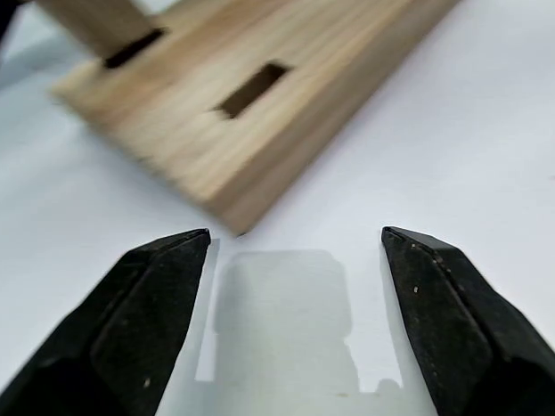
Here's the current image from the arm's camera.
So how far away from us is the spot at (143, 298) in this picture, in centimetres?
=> It's roughly 6.3 centimetres from the lens.
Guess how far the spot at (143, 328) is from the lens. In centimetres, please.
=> Around 6.2 centimetres.
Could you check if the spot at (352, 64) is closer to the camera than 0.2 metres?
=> Yes.
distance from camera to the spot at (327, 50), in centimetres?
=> Roughly 12.2 centimetres from the viewpoint.
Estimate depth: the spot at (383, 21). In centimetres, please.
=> About 12.3 centimetres.
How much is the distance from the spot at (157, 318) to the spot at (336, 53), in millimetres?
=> I get 121 millimetres.
